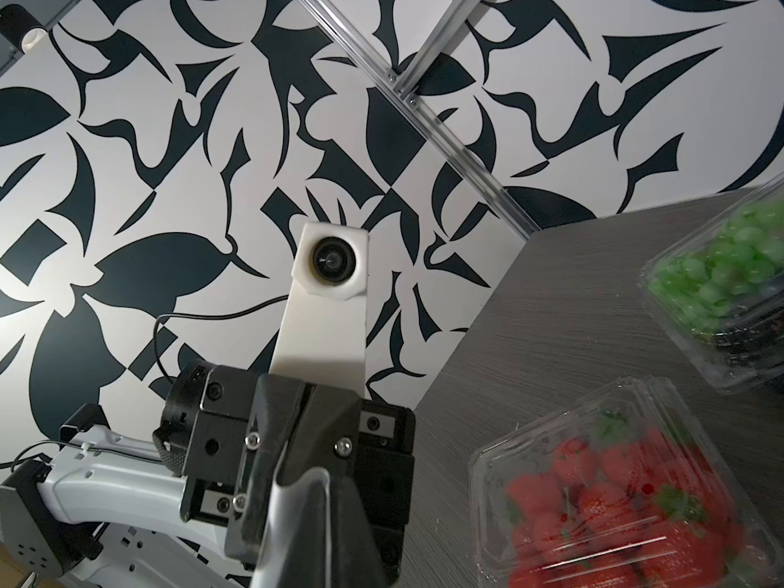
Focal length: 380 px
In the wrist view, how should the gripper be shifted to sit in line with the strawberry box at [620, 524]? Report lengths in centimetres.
21.2 centimeters to the right, 19.3 centimeters down
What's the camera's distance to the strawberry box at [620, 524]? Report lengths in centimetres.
28.6 centimeters
